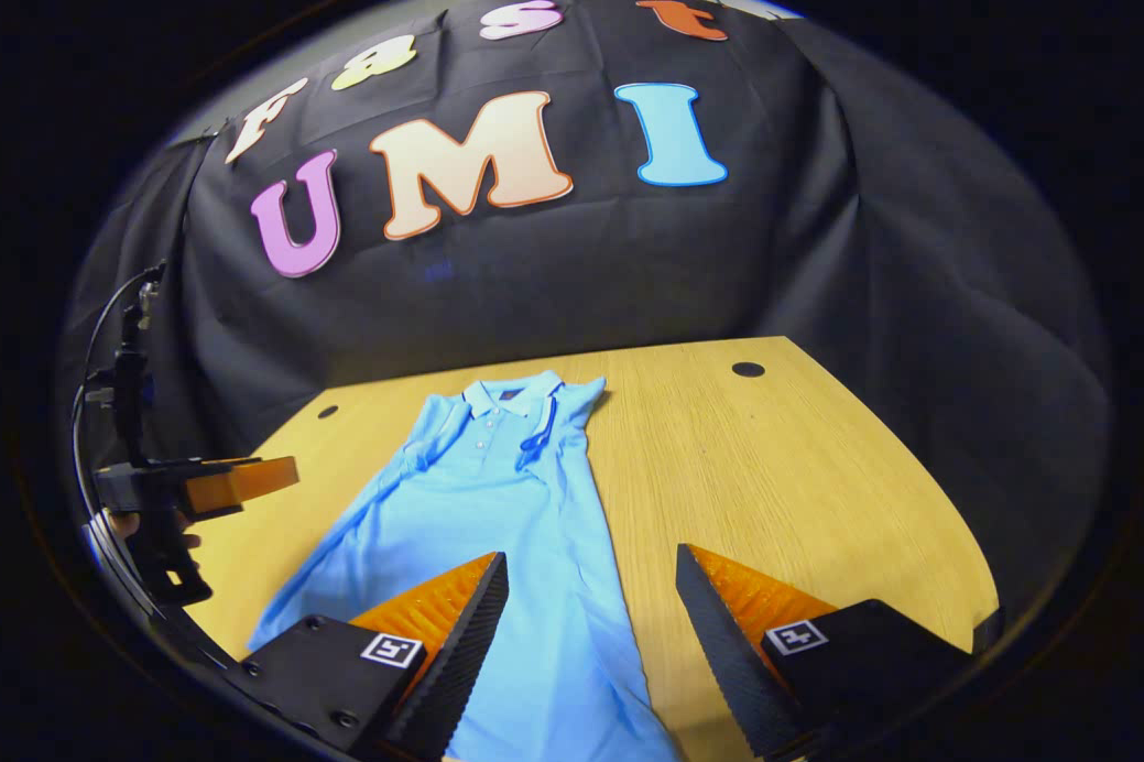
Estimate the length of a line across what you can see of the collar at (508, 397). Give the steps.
Physical size ≈ 14.0 cm
Opposite edges: (469, 403), (553, 391)
Size in the image = √((553 − 469)² + (403 − 391)²) = 85 px
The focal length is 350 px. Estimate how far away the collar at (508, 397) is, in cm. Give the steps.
Depth = focal length × physical size / size in the image = 350 × 14.0 / 85 = 57.6 cm
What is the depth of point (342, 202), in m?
0.446
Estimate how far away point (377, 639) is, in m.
0.061
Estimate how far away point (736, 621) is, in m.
0.079
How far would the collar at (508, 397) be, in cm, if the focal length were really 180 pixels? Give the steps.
Depth = focal length × physical size / size in the image = 180 × 14.0 / 85 = 29.6 cm
